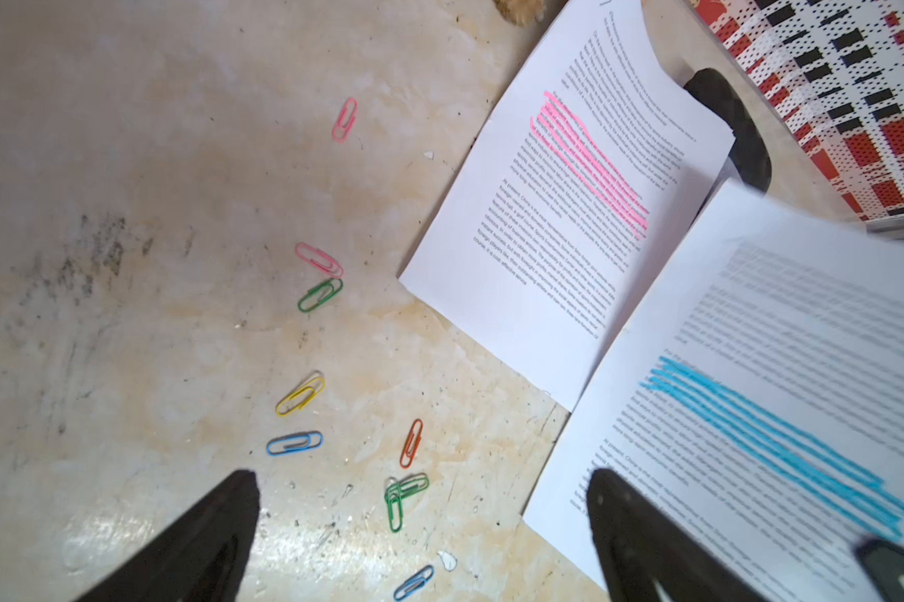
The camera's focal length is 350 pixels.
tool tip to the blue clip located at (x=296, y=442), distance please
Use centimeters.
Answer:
12 centimeters
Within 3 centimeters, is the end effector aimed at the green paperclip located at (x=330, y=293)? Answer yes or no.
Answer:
no
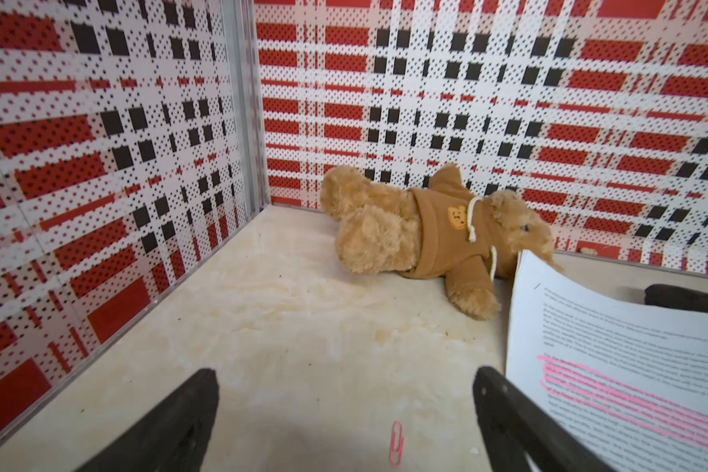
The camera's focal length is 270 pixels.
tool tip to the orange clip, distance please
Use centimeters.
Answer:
15 centimeters
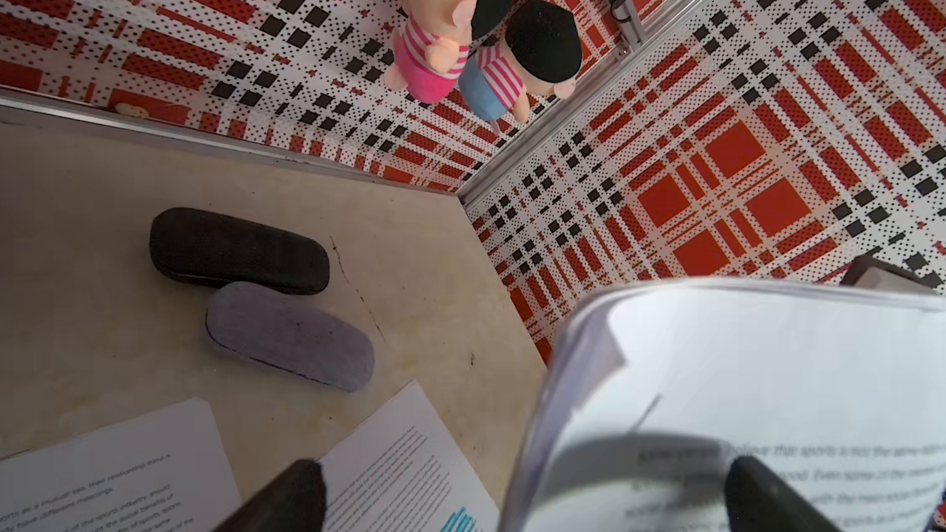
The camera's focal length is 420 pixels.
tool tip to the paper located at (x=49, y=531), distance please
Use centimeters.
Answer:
33 centimeters
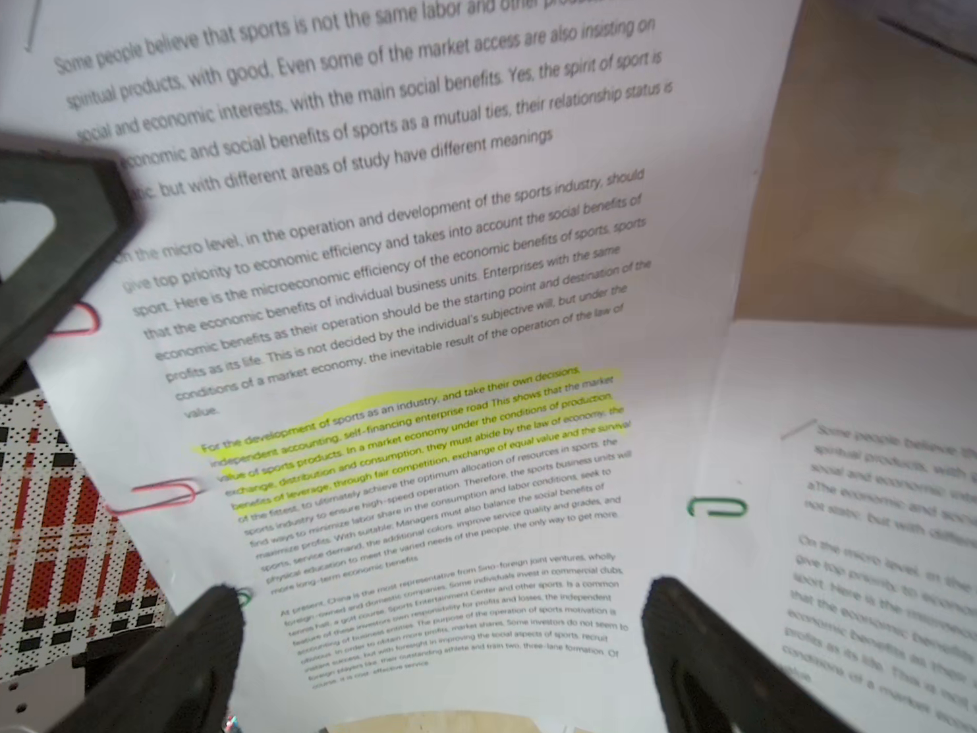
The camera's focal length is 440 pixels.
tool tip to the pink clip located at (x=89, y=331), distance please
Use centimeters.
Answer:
11 centimeters
